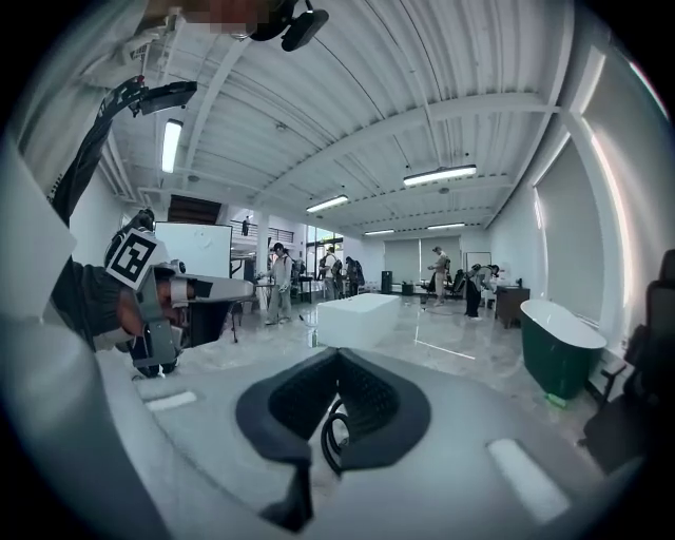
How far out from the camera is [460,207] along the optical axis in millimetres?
3766

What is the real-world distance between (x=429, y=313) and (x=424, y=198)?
2.948 m

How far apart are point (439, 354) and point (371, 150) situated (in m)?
3.090

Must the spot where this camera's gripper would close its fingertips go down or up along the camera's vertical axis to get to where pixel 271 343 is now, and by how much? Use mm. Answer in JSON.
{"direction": "down", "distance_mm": 997}

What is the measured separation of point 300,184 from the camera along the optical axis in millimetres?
3162

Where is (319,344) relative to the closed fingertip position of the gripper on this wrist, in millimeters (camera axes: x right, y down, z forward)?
(-270, 1013, 2065)

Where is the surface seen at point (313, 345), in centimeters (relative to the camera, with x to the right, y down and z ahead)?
(-33.4, 102.3, 204.7)

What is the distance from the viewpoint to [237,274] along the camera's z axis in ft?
12.610

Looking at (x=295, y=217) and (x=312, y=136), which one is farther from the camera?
(x=295, y=217)

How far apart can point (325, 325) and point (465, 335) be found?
229.5 centimetres

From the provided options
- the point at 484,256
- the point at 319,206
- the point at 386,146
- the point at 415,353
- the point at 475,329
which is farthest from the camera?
the point at 484,256

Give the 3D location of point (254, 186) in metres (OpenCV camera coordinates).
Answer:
(-1.879, -1.910, 3.092)

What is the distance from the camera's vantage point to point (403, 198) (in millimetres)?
3355

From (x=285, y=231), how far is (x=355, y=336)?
464.7cm

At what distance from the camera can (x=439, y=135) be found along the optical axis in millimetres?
1591

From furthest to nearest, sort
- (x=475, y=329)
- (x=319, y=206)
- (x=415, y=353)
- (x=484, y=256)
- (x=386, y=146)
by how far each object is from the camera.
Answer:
(x=484, y=256)
(x=319, y=206)
(x=475, y=329)
(x=386, y=146)
(x=415, y=353)

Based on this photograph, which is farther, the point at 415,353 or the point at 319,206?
the point at 319,206

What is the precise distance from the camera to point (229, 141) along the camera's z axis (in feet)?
5.632

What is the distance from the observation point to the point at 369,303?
2349mm

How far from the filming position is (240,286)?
196mm

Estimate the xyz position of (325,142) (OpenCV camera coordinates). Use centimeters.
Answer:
(-19.2, -191.4, 199.5)

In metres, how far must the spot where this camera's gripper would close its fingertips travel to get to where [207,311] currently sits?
0.188

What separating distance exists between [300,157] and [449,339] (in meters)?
3.832

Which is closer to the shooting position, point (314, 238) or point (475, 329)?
point (475, 329)

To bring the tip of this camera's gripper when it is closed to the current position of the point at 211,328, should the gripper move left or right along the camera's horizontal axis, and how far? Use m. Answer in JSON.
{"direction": "left", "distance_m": 0.172}

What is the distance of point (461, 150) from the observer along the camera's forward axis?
1.739m

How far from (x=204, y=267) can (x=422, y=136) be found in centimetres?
368.2
